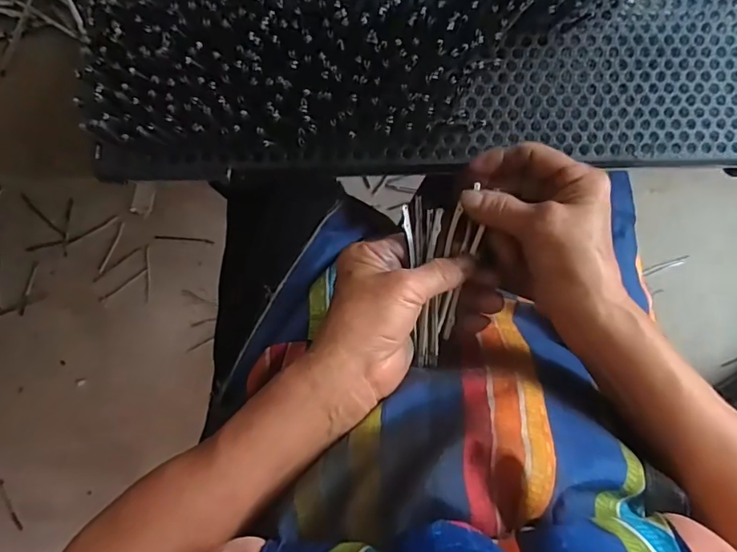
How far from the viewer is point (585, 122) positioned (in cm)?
37.3

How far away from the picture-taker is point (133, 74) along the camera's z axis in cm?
33.2

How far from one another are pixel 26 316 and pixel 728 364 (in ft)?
4.321

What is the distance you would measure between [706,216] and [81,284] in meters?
1.158

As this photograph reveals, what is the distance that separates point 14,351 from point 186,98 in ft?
2.824

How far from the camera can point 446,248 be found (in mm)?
349

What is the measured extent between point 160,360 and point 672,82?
91.2cm

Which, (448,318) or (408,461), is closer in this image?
(408,461)

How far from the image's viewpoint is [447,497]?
0.277 meters

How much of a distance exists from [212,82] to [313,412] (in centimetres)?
21.1

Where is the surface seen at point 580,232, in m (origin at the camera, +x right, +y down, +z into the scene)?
(0.125, -0.026, 0.299)

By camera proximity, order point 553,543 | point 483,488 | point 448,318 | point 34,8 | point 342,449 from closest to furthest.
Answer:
point 553,543, point 483,488, point 342,449, point 448,318, point 34,8

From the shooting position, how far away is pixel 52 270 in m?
0.977

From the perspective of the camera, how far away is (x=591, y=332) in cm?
30.7

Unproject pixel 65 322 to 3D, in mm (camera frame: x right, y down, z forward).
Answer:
(-532, 79, 985)

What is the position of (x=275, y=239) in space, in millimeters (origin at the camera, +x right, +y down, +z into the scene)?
(-91, -38, 533)

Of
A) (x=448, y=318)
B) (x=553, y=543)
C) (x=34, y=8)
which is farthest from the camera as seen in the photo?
(x=34, y=8)

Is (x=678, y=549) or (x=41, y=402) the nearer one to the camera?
(x=678, y=549)

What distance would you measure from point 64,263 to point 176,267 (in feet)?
0.608

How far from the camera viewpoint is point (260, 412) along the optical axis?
30.6 cm

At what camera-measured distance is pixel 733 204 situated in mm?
936

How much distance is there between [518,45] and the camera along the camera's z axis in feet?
1.212

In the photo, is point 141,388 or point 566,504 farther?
point 141,388
